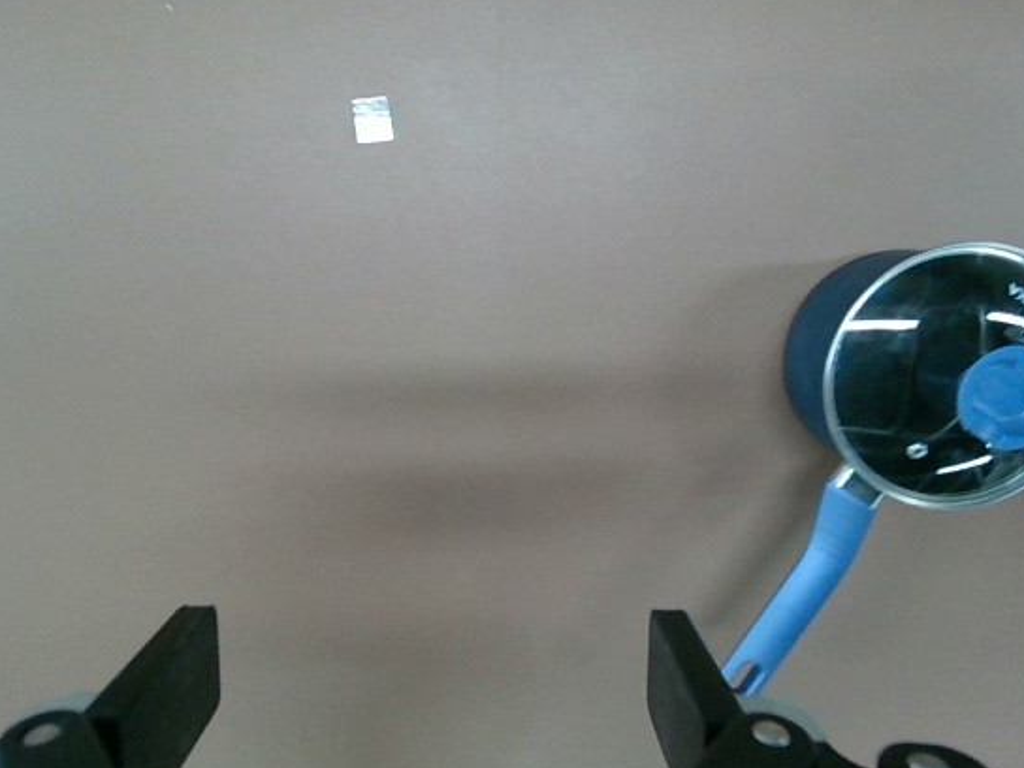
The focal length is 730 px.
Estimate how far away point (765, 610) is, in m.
0.481
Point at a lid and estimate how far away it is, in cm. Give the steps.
Position in the image: (951, 358)
Endpoints: (951, 245), (951, 505)
Apparent size = 505 - 245 = 260 px
Physical size ~ 16.7 cm
Depth = focal length * physical size / apparent size = 730 * 16.7 / 260 = 46.9 cm
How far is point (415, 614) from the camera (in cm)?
57.4
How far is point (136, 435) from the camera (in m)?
0.554
